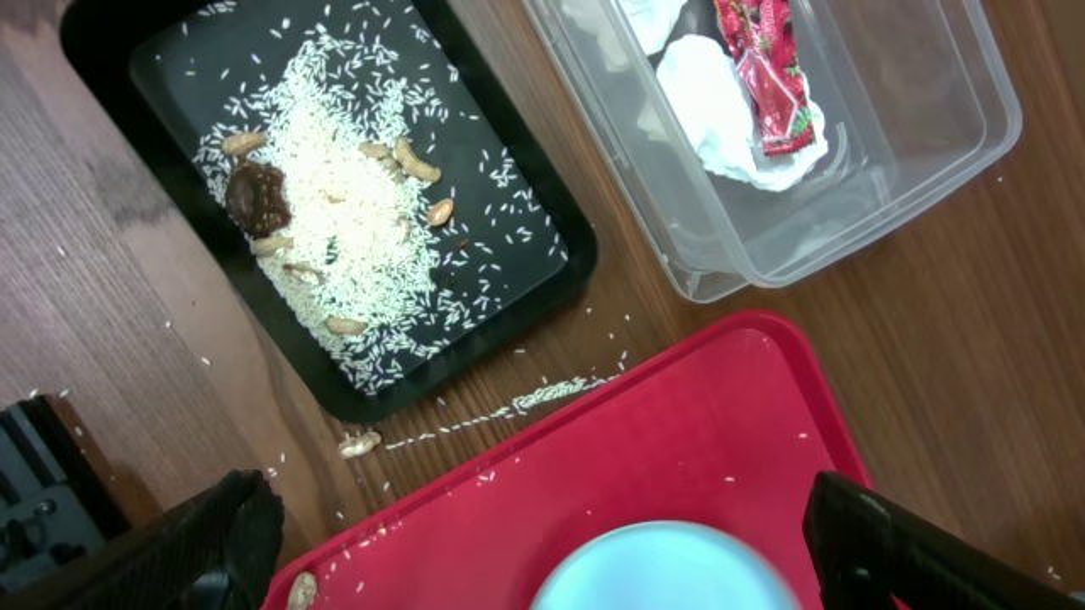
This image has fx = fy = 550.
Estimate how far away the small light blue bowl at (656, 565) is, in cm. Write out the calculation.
Real size ≈ 14.5 cm
Opposite edges: (558, 565), (770, 565)
Size in the image = 770 - 558 = 212 px
Depth = focal length · real size / size in the image = 550 · 14.5 / 212 = 37.6 cm
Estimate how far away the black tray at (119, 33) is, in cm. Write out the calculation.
Real size ≈ 19.5 cm
Opposite edges: (202, 239), (471, 42)
Size in the image = √((471 - 202)² + (239 - 42)²) = 333 px
Depth = focal length · real size / size in the image = 550 · 19.5 / 333 = 32.2 cm
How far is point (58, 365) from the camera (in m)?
0.323
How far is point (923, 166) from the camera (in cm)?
34.2
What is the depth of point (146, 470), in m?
0.333
